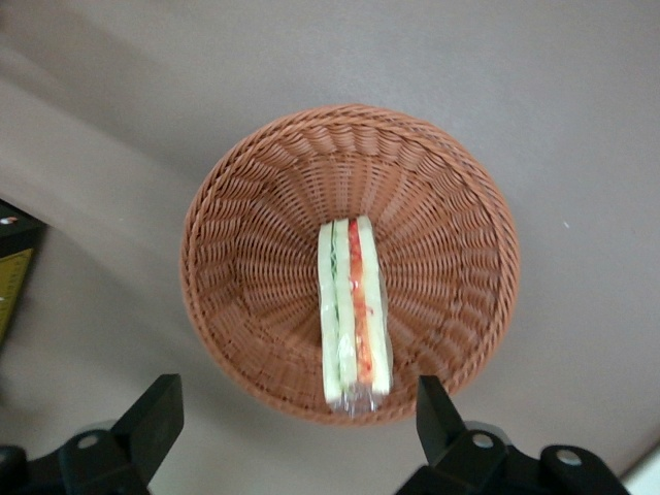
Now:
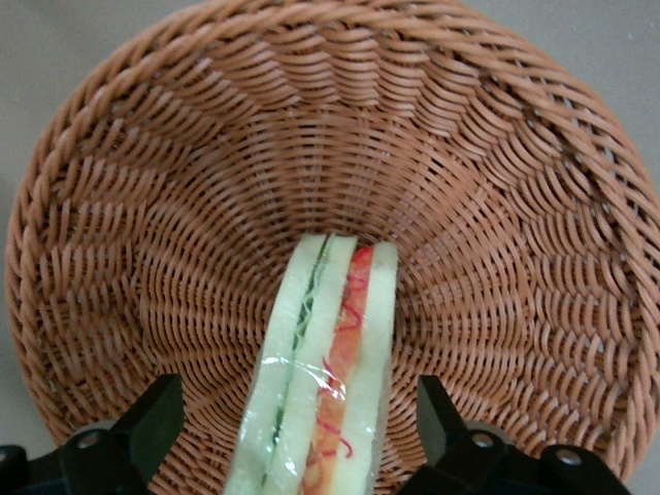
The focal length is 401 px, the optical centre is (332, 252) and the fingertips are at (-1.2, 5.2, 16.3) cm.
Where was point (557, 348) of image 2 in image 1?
[472, 281]
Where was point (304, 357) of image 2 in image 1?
[339, 280]
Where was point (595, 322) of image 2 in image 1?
[487, 264]
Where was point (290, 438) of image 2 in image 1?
[344, 315]
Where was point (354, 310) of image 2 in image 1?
[356, 252]
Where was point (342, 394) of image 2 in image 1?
[361, 289]
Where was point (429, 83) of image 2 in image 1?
[403, 147]
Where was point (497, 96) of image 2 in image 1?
[434, 157]
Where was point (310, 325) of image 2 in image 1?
[338, 264]
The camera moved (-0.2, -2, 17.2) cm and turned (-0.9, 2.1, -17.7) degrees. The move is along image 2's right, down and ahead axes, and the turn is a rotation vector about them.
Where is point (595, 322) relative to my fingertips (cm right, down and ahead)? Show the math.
Same point in image 1: (487, 264)
Lens distortion: small
Without the rotation = (487, 264) rotated by (0.9, -2.1, 17.7) degrees = (461, 301)
Parallax in x = 461 − 595 = -134 px
Pixels from centre = 461 − 332 = 129 px
Depth = (focal length × move right − pixels from centre × move ahead) / parallax = (401 × (-0.2) − 129 × 17.2) / (-134) = (-80.2 − 2218.8) / (-134) = -2299 / (-134) = 17.2 cm
Right of the camera = (x − centre x) × depth / focal length = (595 − 332) × 17.2 / 401 = 11.3 cm
Down from the camera = (y − centre y) × depth / focal length = (322 − 252) × 17.2 / 401 = 3.0 cm
Offset = (right, down, depth) − fingertips = (11.3, 3.0, 17.2) − (-1.2, 5.2, 16.3) = (12.5, -2.2, 0.9) cm
Between the fingers? no
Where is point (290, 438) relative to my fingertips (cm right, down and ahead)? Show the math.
Same point in image 1: (344, 315)
Lens distortion: small
Without the rotation = (344, 315) rotated by (0.9, -2.1, 17.7) degrees = (311, 307)
Parallax in y = 307 − 438 = -131 px
Pixels from centre = 307 − 252 = 55 px
Depth = (focal length × move down − pixels from centre × move ahead) / parallax = (401 × (-2) − 55 × 17.2) / (-131) = (-802 − 946) / (-131) = -1748 / (-131) = 13.3 cm
Right of the camera = (x − centre x) × depth / focal length = (290 − 332) × 13.3 / 401 = -1.4 cm
Down from the camera = (y − centre y) × depth / focal length = (438 − 252) × 13.3 / 401 = 6.2 cm
Offset = (right, down, depth) − fingertips = (-1.4, 6.2, 13.3) − (-1.2, 5.2, 16.3) = (-0.2, 1.0, -3.0) cm
Between the fingers? maybe
